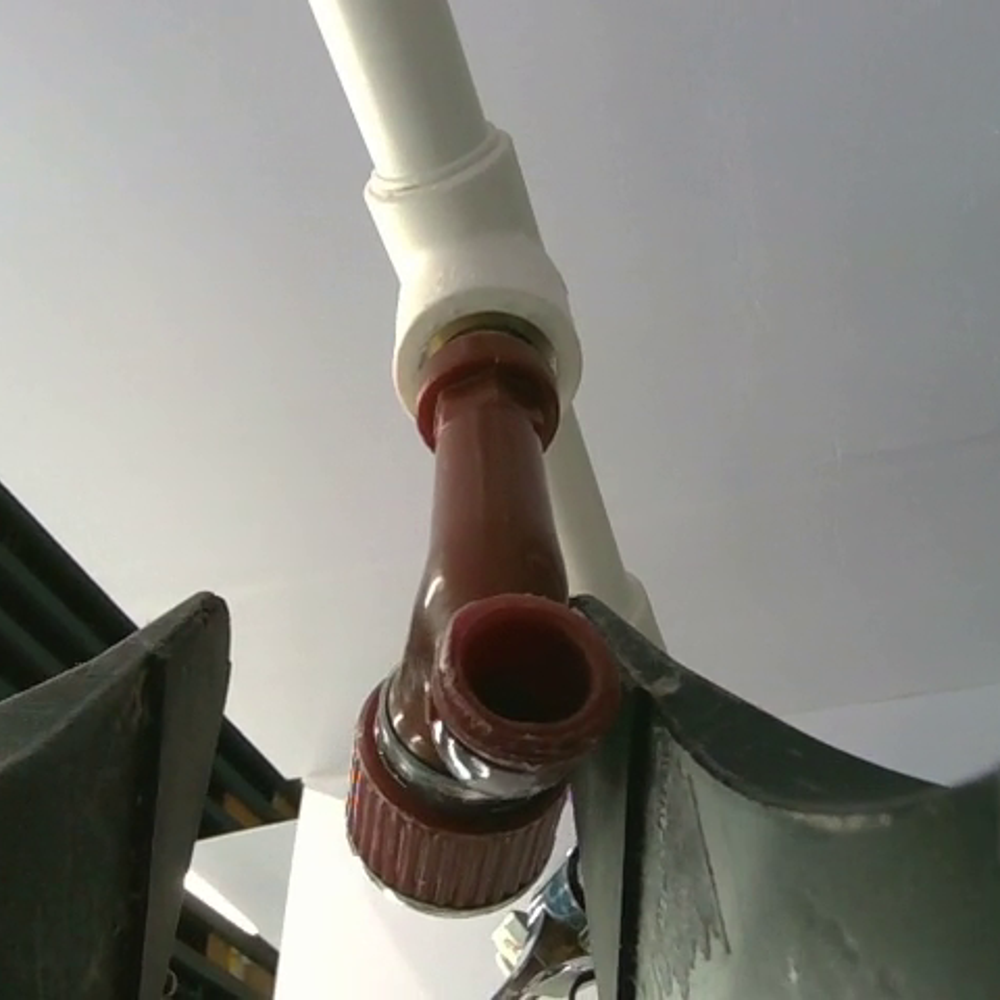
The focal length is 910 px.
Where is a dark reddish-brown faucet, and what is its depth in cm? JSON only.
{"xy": [492, 707], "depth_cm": 9.4}
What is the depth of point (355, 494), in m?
0.821
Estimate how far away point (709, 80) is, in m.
0.551
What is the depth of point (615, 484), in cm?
79.6
